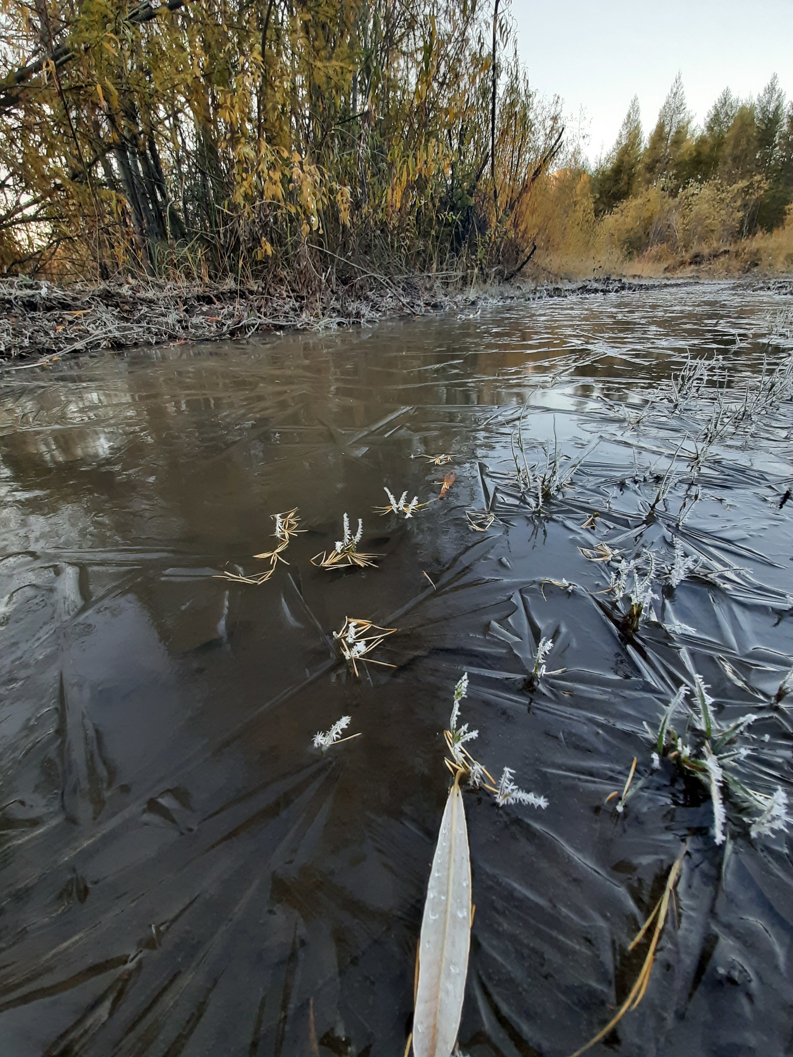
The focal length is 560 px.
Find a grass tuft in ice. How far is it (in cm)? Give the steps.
Position in the image: (477, 768)
Edge pixels: (452, 706), (533, 807)
Size in pixels = √((533 - 452)² + (807 - 706)²) = 129 px
Physical size ≈ 4.0 cm
Distance from the camera = focal length × physical size / size in pixels = 560 × 4.0 / 129 = 17.4 cm
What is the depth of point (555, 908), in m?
0.147
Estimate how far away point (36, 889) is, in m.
0.152
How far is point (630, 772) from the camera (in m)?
0.175
